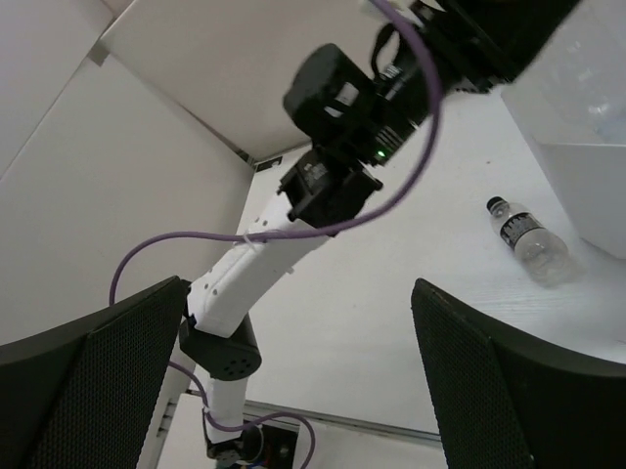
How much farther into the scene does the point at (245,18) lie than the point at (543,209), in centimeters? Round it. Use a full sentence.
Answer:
In this image, the point at (245,18) is behind the point at (543,209) by roughly 19cm.
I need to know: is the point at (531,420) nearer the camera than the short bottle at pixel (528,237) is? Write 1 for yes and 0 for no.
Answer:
1
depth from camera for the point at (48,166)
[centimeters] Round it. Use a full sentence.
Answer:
In this image, the depth of the point at (48,166) is roughly 80cm.
